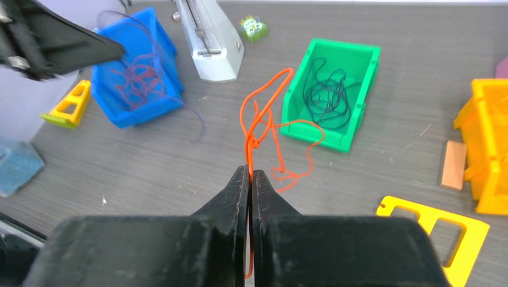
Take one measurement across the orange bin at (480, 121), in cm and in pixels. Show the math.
Real size: about 18.5 cm
Opposite edges: (480, 79), (480, 213)
Size in pixels = 213 - 79 = 134 px
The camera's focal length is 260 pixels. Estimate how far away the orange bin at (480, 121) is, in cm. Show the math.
Depth = focal length * real size / size in pixels = 260 * 18.5 / 134 = 35.9 cm
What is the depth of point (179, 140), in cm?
54.0
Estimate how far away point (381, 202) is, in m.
0.381
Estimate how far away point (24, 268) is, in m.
0.454
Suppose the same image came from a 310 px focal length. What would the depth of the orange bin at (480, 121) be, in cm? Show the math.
Depth = focal length * real size / size in pixels = 310 * 18.5 / 134 = 42.8 cm
